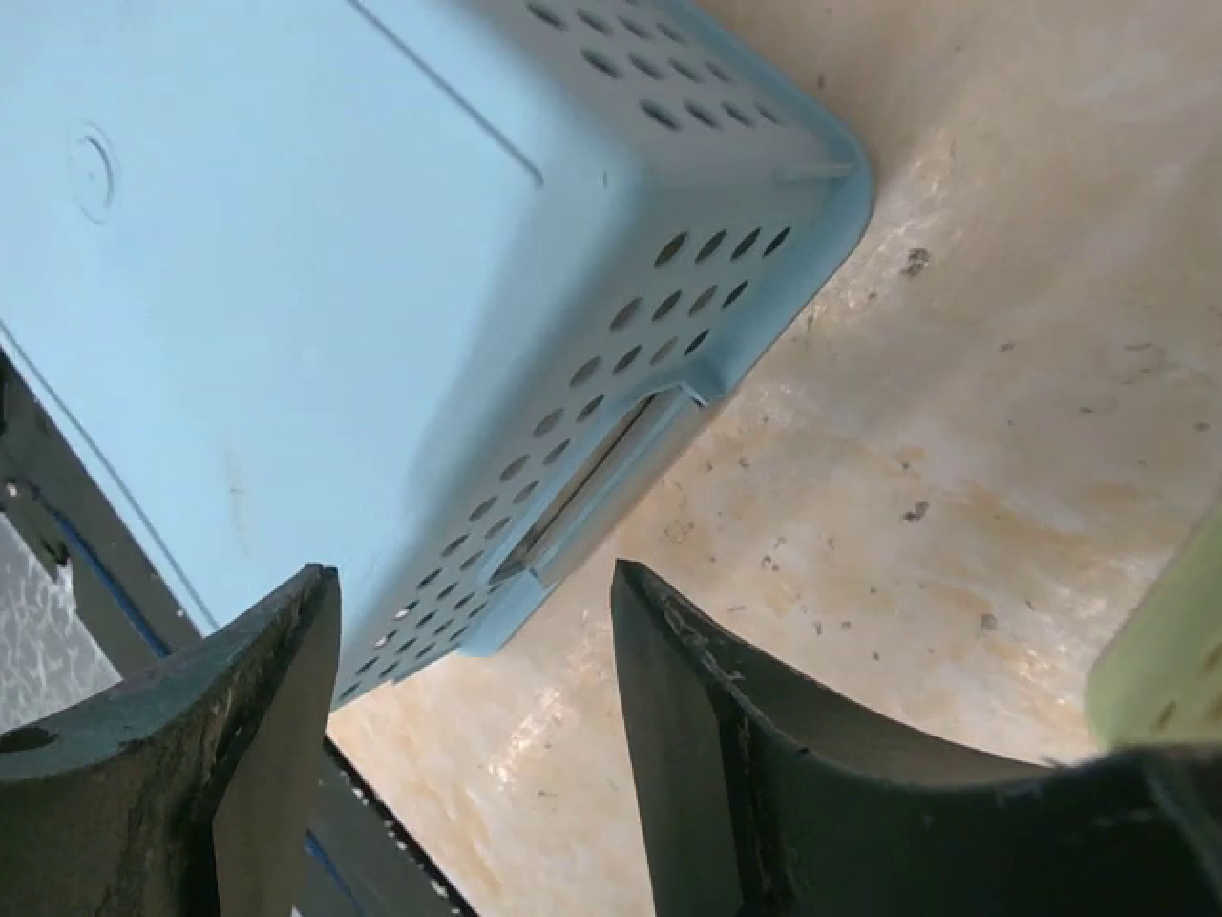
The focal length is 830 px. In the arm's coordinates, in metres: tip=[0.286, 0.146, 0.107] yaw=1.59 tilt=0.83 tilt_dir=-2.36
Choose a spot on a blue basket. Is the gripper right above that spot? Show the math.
Blue basket: at (447, 230)
Spot straight below the gripper: (698, 455)
Error right in the picture ~ -0.013 m
Error up in the picture ~ 0.059 m
Picture right, in the arm's axes = (cos(yaw), sin(yaw)) = (cos(1.59), sin(1.59)) = (-0.019, 1.000)
Picture up, in the arm's axes = (-sin(yaw), cos(yaw)) = (-1.000, -0.019)
Move = error right * picture right + error up * picture up = -0.013 * (-0.019, 1.000) + 0.059 * (-1.000, -0.019) = (-0.059, -0.014) m
Goal = tip + move = (0.286, 0.146) + (-0.059, -0.014) = (0.227, 0.132) m
Distance to move = sqrt((-0.059)**2 + (-0.014)**2) = 0.061 m
Lined up (within 0.02 m)? 0.061 >= 0.02, so no
